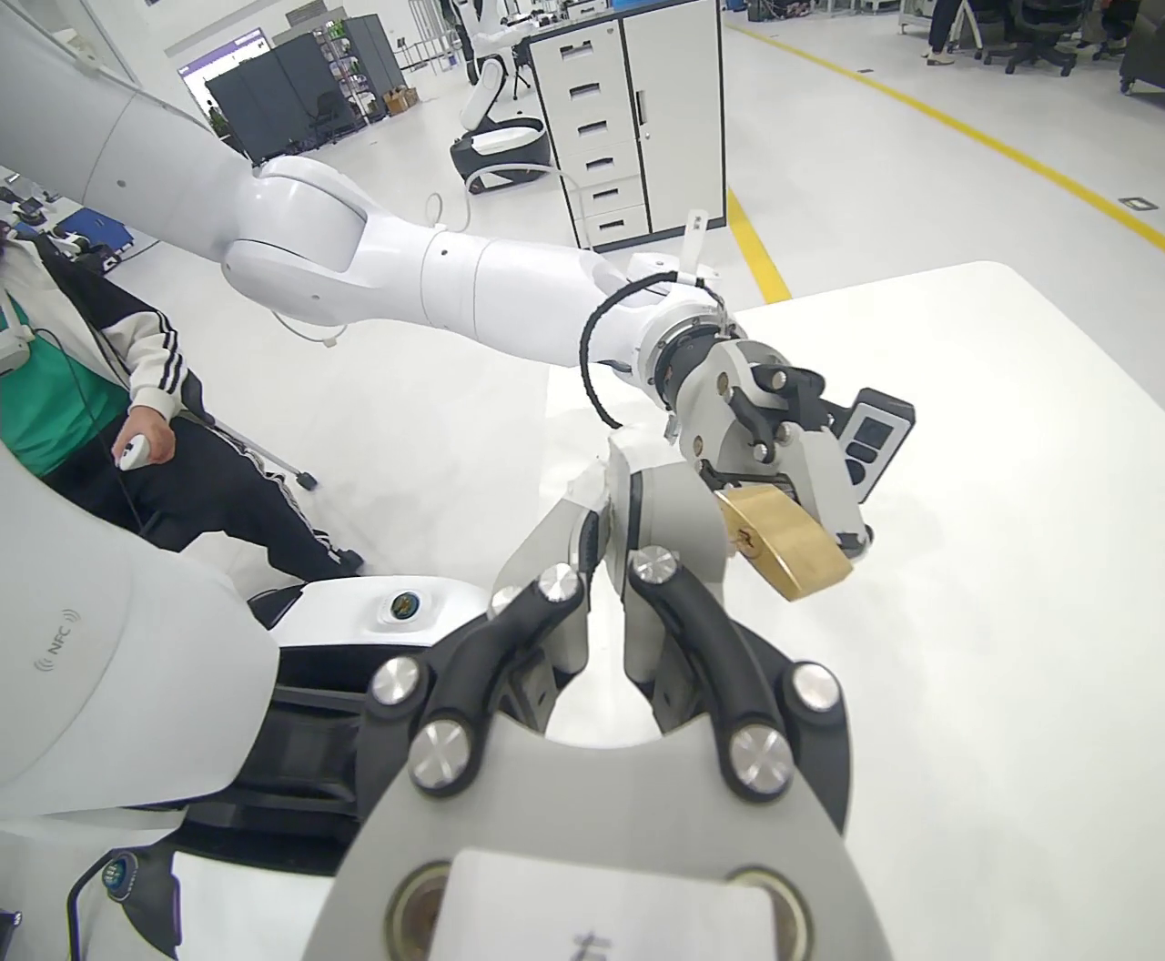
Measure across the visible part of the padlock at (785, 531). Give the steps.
Actual size ≈ 3.0 cm
Opposite edges: (752, 565), (806, 511)
Apparent size = sqrt((806 - 752)^2 + (565 - 511)^2) = 76 px
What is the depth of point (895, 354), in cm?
45.7
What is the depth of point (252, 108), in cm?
407.4
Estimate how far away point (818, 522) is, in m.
0.16
